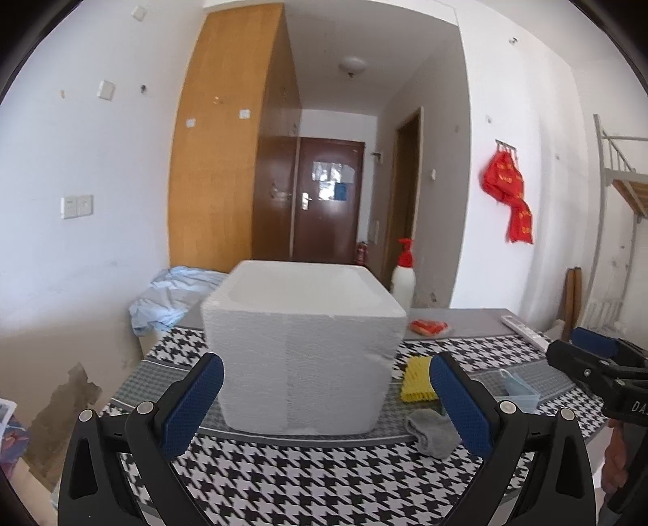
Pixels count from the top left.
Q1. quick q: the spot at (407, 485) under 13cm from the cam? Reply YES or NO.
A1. NO.

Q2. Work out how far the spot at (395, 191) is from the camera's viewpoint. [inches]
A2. Its depth is about 103.9in.

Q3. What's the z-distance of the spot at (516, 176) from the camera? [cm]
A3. I'd estimate 108.8cm.

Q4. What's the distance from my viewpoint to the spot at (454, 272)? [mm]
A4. I'd estimate 1424mm.

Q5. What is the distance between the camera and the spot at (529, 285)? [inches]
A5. I'd estimate 56.6in.

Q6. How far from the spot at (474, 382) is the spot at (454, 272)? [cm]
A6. Approximately 154.5cm.

